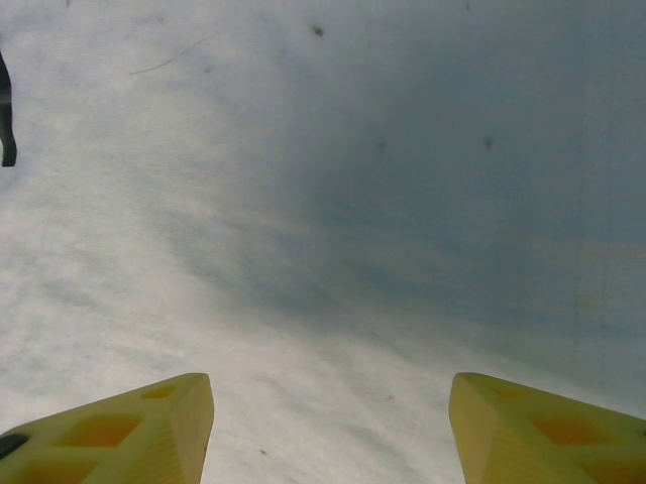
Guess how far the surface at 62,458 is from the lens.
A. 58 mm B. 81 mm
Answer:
A
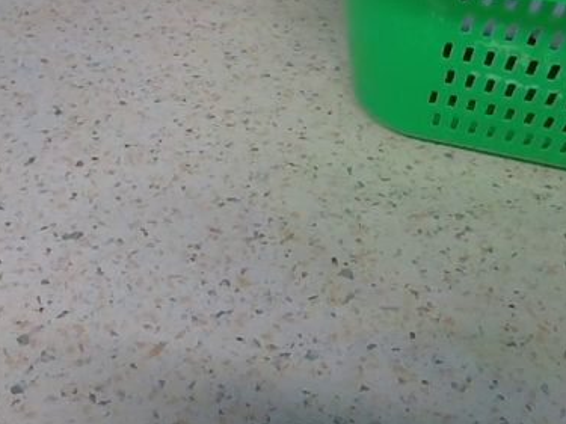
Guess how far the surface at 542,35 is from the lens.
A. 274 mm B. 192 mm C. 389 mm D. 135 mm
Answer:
B
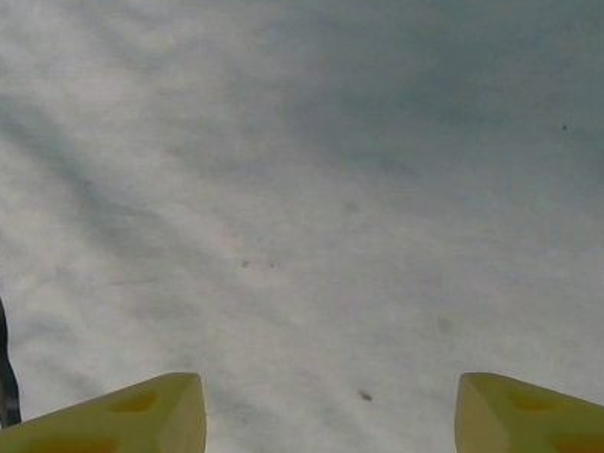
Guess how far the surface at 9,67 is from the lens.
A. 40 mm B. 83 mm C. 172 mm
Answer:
C
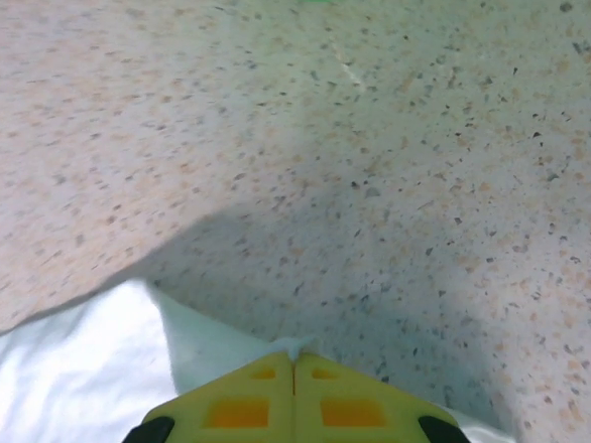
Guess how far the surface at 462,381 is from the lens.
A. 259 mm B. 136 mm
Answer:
B
